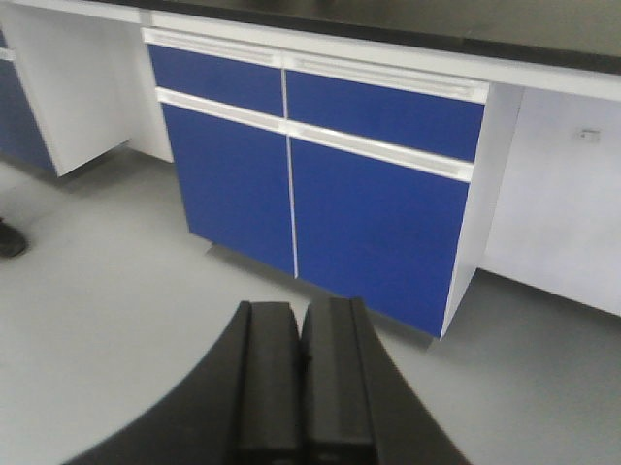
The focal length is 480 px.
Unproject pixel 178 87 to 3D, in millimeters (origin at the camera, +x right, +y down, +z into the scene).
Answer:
(-286, -295, 1127)

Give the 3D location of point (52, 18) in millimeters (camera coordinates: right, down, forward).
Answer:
(-786, -620, 1533)

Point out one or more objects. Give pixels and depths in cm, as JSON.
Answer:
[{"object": "floor", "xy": [98, 310], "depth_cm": 132.5}]

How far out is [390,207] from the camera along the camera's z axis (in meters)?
0.97

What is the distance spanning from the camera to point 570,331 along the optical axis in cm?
119.8

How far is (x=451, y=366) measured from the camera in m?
1.14

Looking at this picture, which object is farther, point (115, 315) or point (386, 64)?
point (115, 315)

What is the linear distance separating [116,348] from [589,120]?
120.9 centimetres

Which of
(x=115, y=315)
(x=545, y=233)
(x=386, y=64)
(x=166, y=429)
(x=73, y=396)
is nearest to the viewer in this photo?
(x=166, y=429)

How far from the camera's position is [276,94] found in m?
0.98

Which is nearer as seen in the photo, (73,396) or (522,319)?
(73,396)

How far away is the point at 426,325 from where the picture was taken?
1099mm

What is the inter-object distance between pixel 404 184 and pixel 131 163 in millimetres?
1411

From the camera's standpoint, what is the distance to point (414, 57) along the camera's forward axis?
0.76m

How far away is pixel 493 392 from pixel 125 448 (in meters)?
1.17

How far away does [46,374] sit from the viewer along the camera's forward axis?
45.76 inches

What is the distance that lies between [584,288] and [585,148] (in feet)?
1.27

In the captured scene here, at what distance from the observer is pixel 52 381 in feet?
3.76
